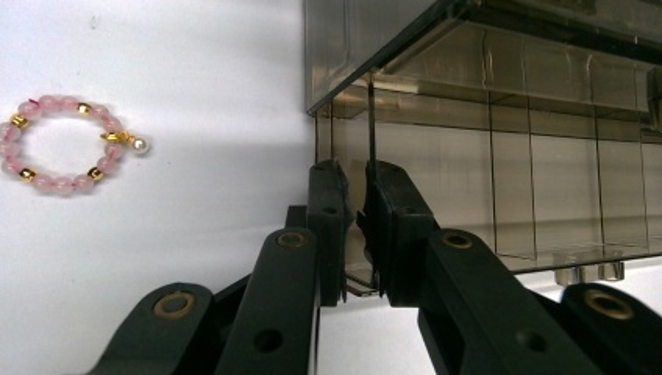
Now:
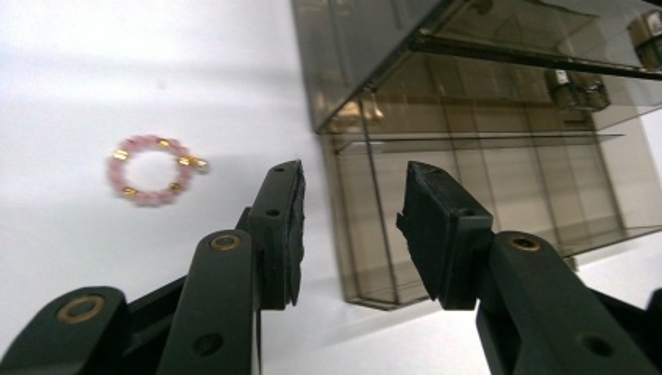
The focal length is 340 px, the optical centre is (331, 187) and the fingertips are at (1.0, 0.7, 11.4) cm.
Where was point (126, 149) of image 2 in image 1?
[27, 113]
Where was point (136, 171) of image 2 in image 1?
[40, 145]
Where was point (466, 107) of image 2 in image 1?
[518, 101]
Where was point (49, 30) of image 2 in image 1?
out of view
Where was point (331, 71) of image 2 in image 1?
[333, 40]
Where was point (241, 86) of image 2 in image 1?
[212, 38]
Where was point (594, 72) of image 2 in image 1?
out of view
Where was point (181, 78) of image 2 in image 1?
[126, 17]
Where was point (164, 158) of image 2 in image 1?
[84, 131]
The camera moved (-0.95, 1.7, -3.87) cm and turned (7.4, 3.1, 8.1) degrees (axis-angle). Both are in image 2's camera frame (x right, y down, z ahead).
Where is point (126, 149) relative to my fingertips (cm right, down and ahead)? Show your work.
Same point in image 1: (27, 113)
Lens distortion: small
With the camera's turn undone = (27, 113) rotated by (-7.4, -3.1, -8.1) degrees = (-9, 201)
Shift in x = -9 - 126 = -135 px
Pixels from centre = -9 - 331 = -340 px
Depth = (focal length * move right - pixels from centre * move ahead) / shift = (340 * (-0.95) - (-340) * (-3.87)) / (-135) = (-323 - 1315.8) / (-135) = -1638.8 / (-135) = 12.1 cm
Right of the camera = (x - centre x) * depth / focal length = (126 - 331) * 12.1 / 340 = -7.3 cm
Down from the camera = (y - centre y) * depth / focal length = (149 - 187) * 12.1 / 340 = -1.4 cm
From the fingertips = (right, down, depth) - fingertips = (-7.3, -1.4, 12.1) - (1.0, 0.7, 11.4) = (-8.3, -2.1, 0.7) cm
Would closing now pinch that exact spot? no
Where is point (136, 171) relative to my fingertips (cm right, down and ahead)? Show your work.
Same point in image 1: (40, 145)
Lens distortion: small
With the camera's turn undone = (40, 145) rotated by (-7.4, -3.1, -8.1) degrees = (6, 233)
Shift in x = 6 - 136 = -130 px
Pixels from centre = 6 - 331 = -325 px
Depth = (focal length * move right - pixels from centre * move ahead) / shift = (340 * (-0.95) - (-325) * (-3.87)) / (-130) = (-323 - 1257.75) / (-130) = -1580.75 / (-130) = 12.2 cm
Right of the camera = (x - centre x) * depth / focal length = (136 - 331) * 12.2 / 340 = -7.0 cm
Down from the camera = (y - centre y) * depth / focal length = (171 - 187) * 12.2 / 340 = -0.6 cm
From the fingertips = (right, down, depth) - fingertips = (-7.0, -0.6, 12.2) - (1.0, 0.7, 11.4) = (-8.0, -1.3, 0.8) cm
Would closing now pinch that exact spot? no
